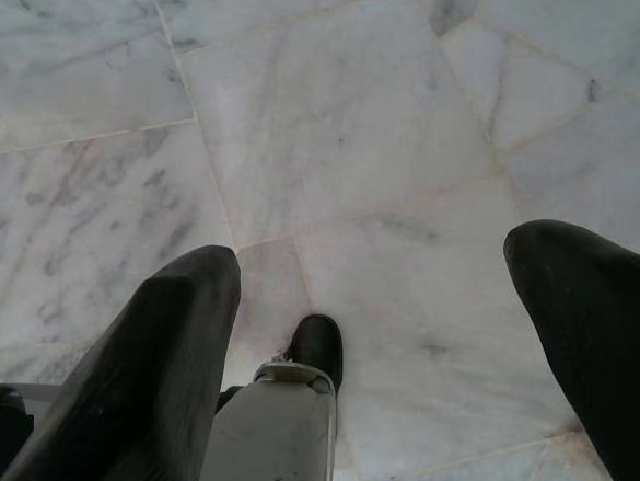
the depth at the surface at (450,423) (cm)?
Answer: Depth: 62.9 centimeters.
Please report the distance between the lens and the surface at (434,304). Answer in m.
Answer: I'd estimate 0.638 meters.
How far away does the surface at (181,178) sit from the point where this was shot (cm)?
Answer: The camera is 68.0 centimeters from the surface at (181,178).
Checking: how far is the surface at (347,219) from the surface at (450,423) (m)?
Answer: 0.328 meters or so.
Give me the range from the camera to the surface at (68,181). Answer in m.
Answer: Roughly 0.699 meters from the viewpoint.
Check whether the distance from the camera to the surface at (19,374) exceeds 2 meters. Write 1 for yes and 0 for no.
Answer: 0
